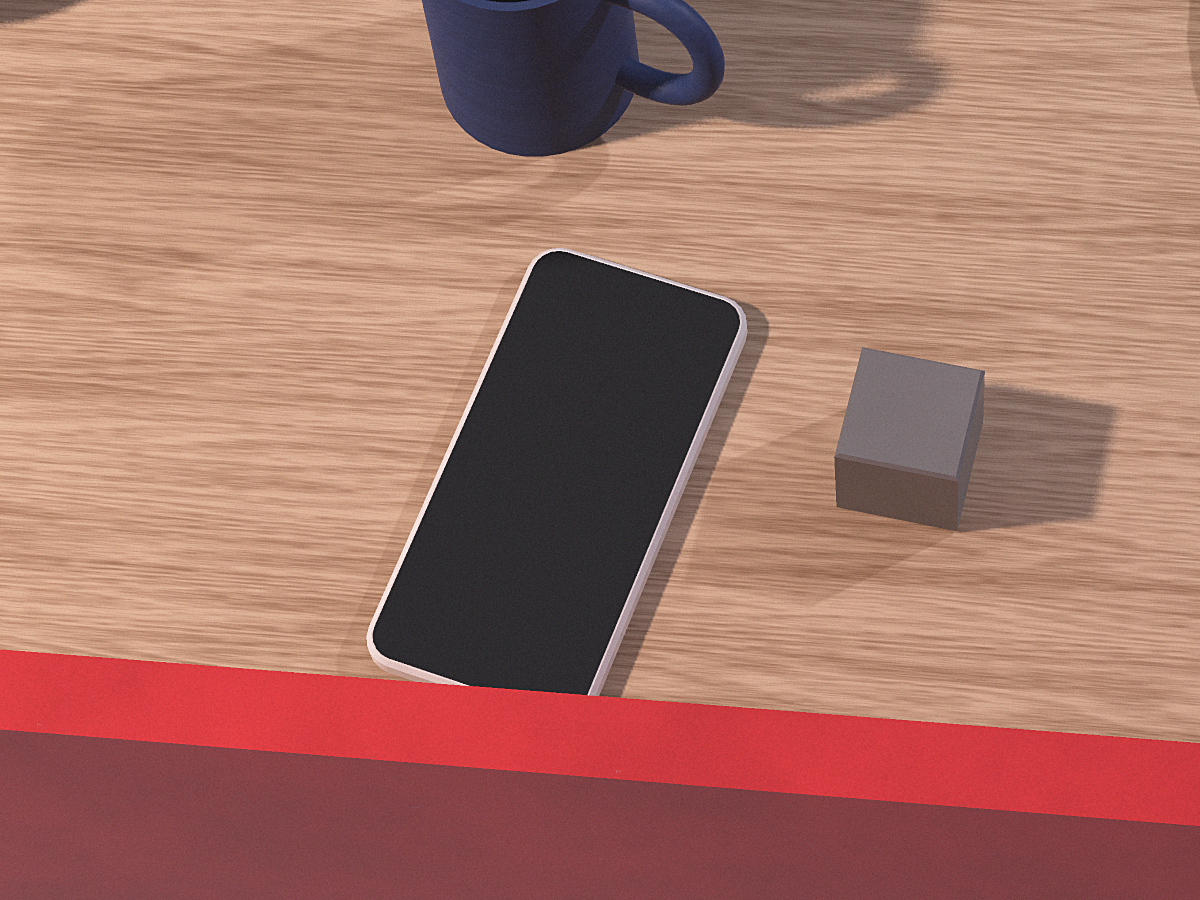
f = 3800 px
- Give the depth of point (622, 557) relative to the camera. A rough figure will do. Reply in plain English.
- Point (622, 557) is at a depth of 115 centimeters.
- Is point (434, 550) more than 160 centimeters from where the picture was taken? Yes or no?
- No
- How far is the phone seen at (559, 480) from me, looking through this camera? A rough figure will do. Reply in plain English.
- The range from the camera to the phone seen at (559, 480) is 116 centimeters.
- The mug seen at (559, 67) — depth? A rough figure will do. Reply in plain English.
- The mug seen at (559, 67) sits 117 centimeters from the camera.
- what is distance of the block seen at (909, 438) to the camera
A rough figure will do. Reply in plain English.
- From the lens, the block seen at (909, 438) is about 113 centimeters away.
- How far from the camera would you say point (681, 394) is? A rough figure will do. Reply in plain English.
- Seen from the camera, point (681, 394) lies at a depth of 117 centimeters.
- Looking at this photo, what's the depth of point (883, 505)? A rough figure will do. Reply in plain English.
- The distance between the camera and point (883, 505) comes out to 115 centimeters.
